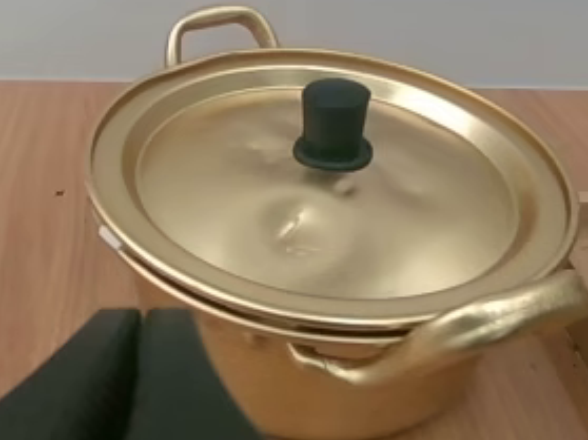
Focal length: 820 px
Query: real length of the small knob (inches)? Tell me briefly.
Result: Roughly 1.3 inches at its longest.
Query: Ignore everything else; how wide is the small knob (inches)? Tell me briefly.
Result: I'd estimate 0.8 inches.
